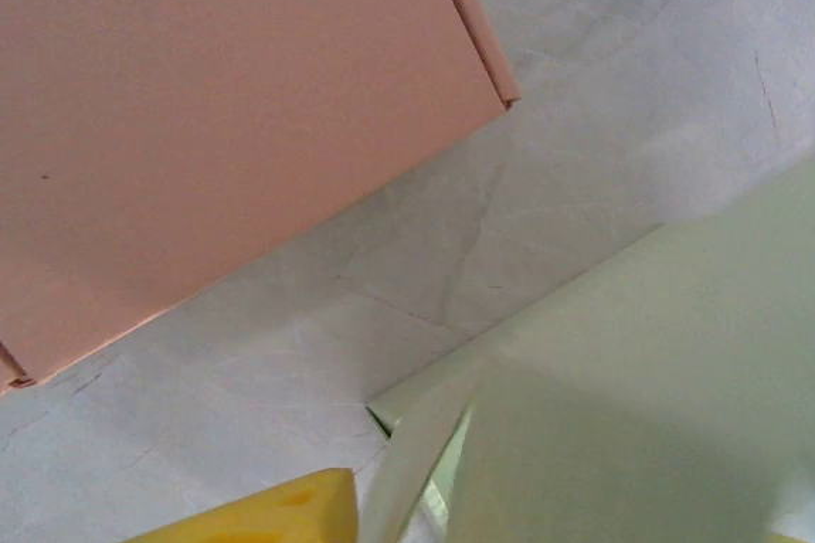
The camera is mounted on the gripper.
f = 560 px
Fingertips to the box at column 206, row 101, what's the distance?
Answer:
10.7 centimeters
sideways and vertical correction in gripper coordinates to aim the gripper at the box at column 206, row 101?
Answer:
5.8 centimeters to the left, 5.4 centimeters up
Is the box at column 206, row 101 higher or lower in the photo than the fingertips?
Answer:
higher
